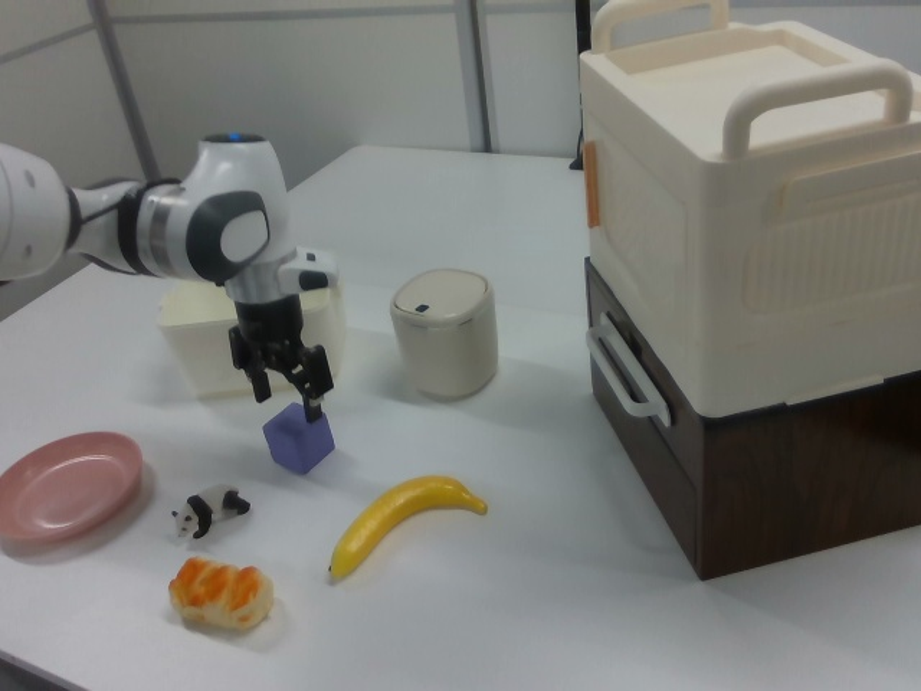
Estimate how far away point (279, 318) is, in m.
1.003
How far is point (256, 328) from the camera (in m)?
1.004
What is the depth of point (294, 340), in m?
1.026
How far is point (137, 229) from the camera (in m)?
0.870
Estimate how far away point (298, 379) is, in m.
1.040
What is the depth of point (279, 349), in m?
1.034
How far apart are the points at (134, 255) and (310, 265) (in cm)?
18.9
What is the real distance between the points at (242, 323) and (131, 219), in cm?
18.7
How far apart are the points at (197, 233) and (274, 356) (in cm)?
22.2
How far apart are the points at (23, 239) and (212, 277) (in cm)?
23.9
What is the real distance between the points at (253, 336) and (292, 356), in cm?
5.1
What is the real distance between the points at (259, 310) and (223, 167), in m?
0.173
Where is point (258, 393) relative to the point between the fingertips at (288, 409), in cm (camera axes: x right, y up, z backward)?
-4.1, 1.9, -1.1
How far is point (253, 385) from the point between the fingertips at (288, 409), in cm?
5.4
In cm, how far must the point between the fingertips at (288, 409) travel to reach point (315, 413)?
5.9
